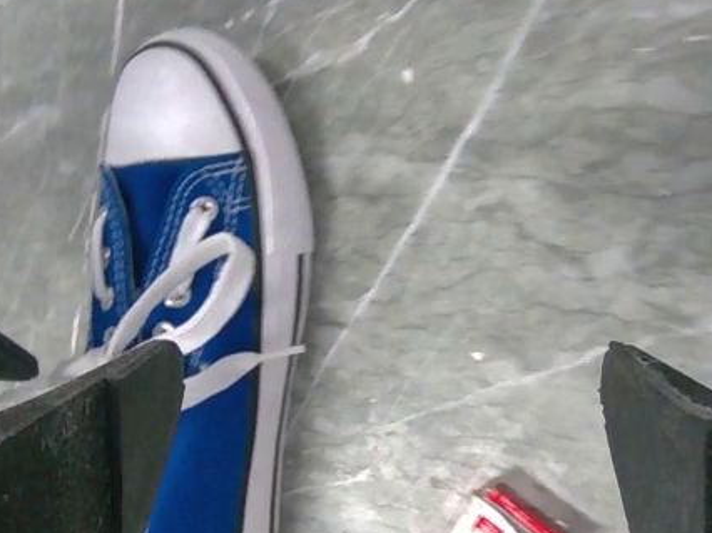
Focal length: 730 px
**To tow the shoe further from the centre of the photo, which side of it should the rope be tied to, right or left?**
left

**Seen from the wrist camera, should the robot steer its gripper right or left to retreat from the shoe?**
right

